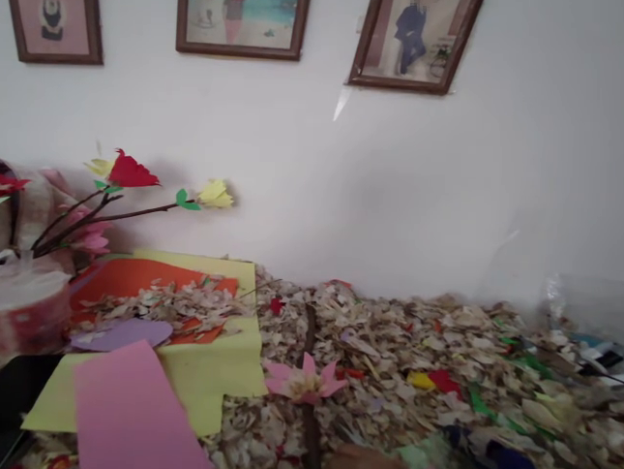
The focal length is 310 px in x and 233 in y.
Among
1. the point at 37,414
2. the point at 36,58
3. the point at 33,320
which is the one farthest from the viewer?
the point at 36,58

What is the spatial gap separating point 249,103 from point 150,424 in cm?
58.8

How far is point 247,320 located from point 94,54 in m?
0.64

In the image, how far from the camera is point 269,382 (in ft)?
1.32

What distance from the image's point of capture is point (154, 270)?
582mm

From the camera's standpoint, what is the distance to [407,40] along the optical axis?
0.44 meters

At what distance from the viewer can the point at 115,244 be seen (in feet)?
1.92

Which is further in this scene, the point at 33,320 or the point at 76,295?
the point at 76,295

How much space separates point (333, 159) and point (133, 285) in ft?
1.55

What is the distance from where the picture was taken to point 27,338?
1.157 ft

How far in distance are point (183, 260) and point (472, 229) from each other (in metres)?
0.56

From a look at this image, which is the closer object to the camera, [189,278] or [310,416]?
[310,416]

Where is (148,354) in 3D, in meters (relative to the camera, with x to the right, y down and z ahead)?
(-0.209, 0.201, 0.383)

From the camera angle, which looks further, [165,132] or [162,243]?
[162,243]

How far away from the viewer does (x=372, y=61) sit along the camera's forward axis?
17.75 inches

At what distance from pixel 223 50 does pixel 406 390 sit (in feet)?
2.35

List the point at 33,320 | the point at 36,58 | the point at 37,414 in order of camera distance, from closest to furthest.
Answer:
the point at 37,414, the point at 33,320, the point at 36,58

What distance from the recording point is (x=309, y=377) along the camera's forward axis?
41.0 cm

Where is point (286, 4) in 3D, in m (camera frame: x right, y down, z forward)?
(-0.037, -0.443, 0.411)

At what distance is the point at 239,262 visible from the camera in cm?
62.5

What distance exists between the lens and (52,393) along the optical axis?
319mm

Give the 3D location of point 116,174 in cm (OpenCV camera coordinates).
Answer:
(-29.1, -11.7, 41.6)

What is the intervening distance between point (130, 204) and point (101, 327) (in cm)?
29.0
